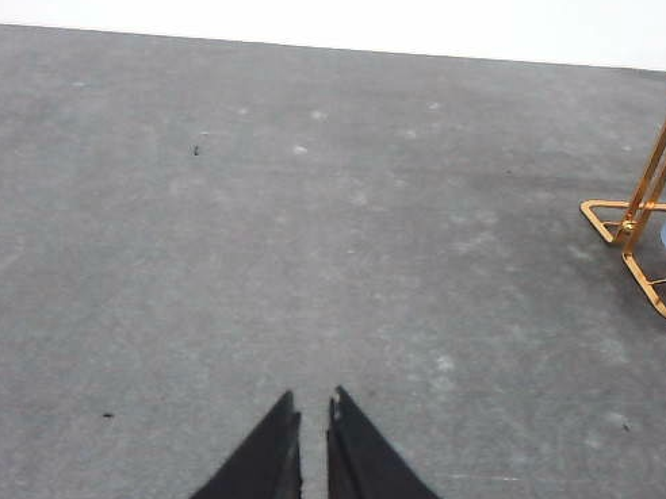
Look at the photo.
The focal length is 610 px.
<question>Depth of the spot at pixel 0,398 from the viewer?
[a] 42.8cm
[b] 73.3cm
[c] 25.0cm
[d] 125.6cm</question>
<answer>c</answer>
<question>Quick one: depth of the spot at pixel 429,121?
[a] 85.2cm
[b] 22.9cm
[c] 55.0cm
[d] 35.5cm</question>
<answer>c</answer>
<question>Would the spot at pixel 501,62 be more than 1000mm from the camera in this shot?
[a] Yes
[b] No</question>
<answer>b</answer>
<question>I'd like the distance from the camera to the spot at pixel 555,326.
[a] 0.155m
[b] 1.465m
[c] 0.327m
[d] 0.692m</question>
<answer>c</answer>
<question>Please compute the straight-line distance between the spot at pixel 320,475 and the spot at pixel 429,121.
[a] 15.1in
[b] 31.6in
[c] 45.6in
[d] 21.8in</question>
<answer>a</answer>
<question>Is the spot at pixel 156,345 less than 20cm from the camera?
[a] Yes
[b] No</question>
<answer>b</answer>
